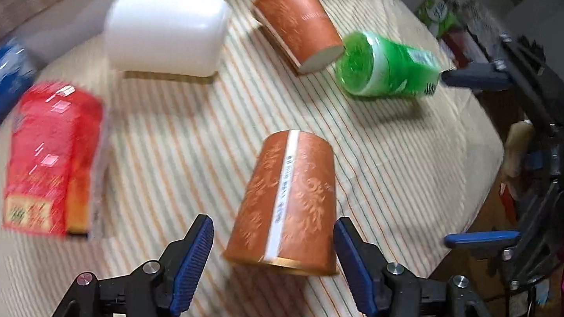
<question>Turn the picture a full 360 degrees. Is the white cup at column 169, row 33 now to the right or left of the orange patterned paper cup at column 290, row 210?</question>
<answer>left</answer>
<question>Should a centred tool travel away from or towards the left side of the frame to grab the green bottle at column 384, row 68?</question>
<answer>away from</answer>
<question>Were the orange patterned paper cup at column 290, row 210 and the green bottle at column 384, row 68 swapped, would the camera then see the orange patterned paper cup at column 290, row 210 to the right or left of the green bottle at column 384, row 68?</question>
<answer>right</answer>
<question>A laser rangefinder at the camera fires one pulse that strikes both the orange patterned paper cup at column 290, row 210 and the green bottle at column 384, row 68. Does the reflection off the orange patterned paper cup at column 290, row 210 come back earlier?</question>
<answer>yes</answer>
